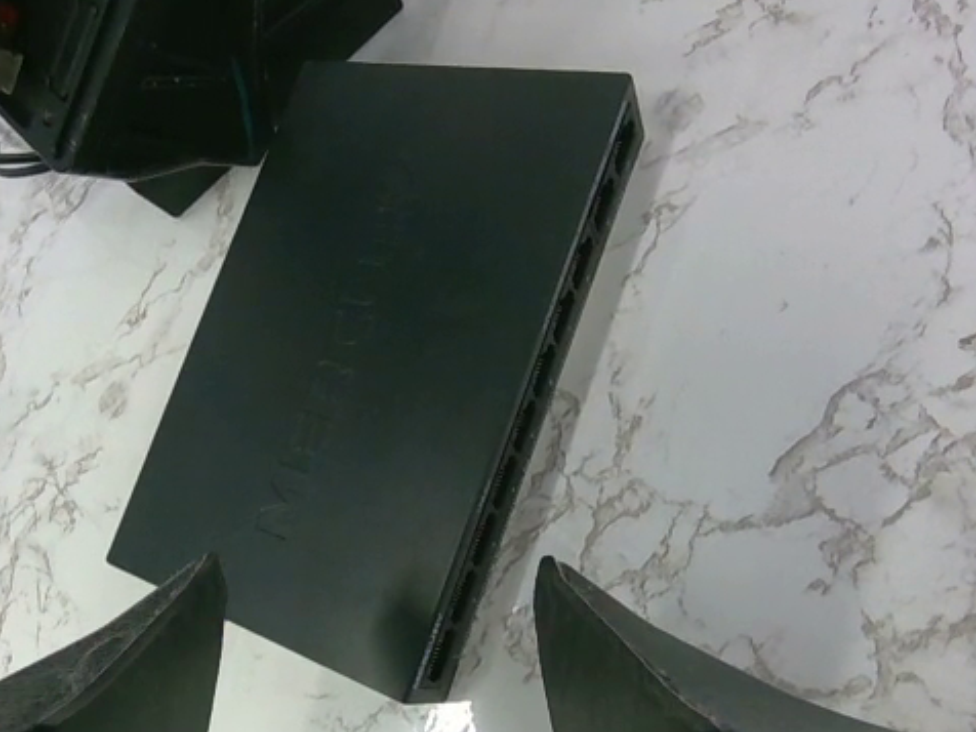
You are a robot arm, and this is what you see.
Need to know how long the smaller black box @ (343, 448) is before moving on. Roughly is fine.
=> 6 inches
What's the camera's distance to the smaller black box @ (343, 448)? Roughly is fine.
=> 8 inches
